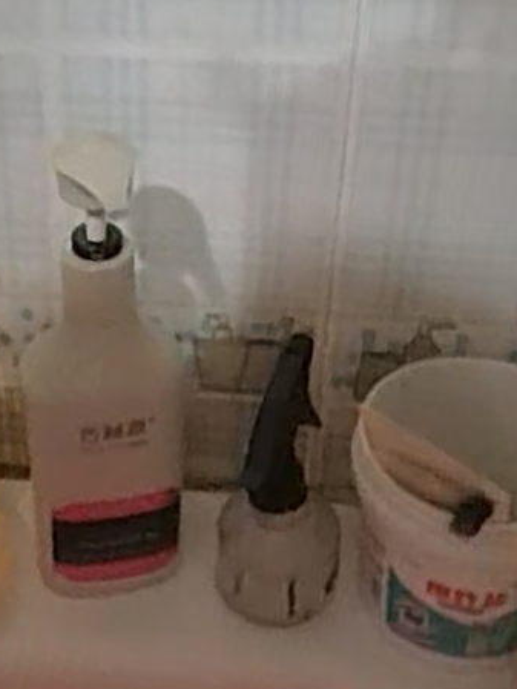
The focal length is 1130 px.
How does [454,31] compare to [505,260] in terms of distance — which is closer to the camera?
[454,31]

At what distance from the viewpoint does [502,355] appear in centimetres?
63.6

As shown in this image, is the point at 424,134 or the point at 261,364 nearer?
the point at 424,134

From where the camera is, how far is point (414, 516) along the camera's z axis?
0.56m

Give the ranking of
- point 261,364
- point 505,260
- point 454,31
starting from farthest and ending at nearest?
1. point 261,364
2. point 505,260
3. point 454,31

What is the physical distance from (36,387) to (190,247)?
0.397 feet

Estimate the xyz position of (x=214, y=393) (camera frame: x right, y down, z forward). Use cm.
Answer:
(-2.7, 2.9, 67.6)

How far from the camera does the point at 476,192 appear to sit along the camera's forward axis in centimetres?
58.7

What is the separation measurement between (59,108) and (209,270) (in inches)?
4.81

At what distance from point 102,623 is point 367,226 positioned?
10.71 inches

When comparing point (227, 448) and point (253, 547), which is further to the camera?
point (227, 448)

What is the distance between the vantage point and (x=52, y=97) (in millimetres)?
575

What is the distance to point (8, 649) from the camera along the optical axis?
0.64 metres

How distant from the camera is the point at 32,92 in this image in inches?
22.65

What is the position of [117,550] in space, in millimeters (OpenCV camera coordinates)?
(-79, 114, 626)

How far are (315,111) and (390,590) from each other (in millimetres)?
253

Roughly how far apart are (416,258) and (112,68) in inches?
7.44

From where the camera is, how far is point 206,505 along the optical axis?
27.58 inches

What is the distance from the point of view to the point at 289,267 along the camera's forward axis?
62.5 centimetres

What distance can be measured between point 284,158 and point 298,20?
71 millimetres

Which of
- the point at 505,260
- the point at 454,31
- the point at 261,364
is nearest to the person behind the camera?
the point at 454,31

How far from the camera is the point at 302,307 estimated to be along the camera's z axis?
638 millimetres

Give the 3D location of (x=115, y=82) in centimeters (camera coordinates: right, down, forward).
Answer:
(-7.2, -13.3, 56.9)
